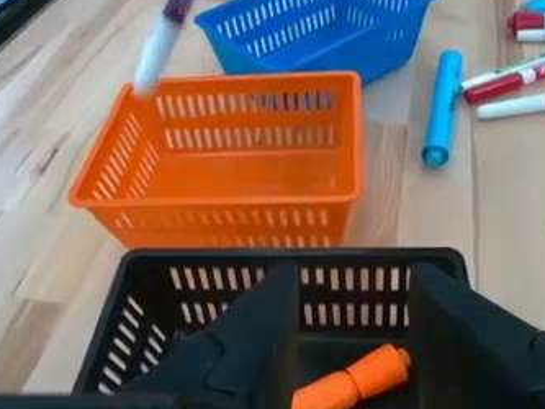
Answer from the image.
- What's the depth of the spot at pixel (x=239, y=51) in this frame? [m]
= 0.375
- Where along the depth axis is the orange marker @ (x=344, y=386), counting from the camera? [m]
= 0.230
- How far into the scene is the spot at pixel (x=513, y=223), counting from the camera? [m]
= 0.299
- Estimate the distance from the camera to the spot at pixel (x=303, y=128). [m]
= 0.357
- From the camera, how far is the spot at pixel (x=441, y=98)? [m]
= 0.364
